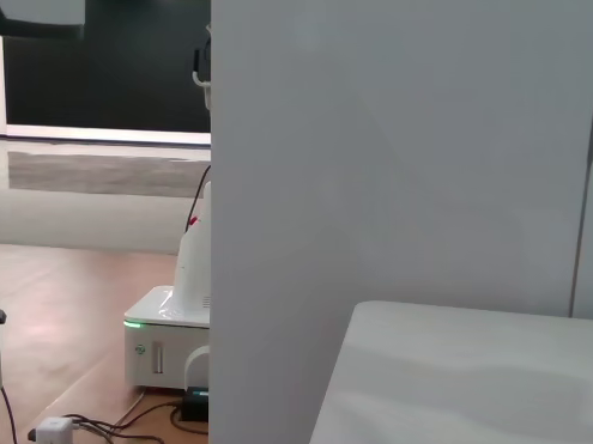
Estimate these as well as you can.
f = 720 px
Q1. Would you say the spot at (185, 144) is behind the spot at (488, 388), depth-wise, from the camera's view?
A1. Yes.

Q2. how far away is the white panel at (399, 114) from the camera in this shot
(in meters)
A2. Depth: 0.747 m.

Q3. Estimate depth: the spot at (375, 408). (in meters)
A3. Approximately 0.514 m.

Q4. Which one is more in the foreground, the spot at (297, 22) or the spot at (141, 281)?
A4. It's the spot at (297, 22).

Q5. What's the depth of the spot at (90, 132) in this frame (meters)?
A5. Approximately 6.488 m.

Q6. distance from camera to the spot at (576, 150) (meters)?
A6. About 0.727 m.

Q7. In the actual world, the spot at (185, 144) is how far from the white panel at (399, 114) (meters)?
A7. 5.709 m or so.

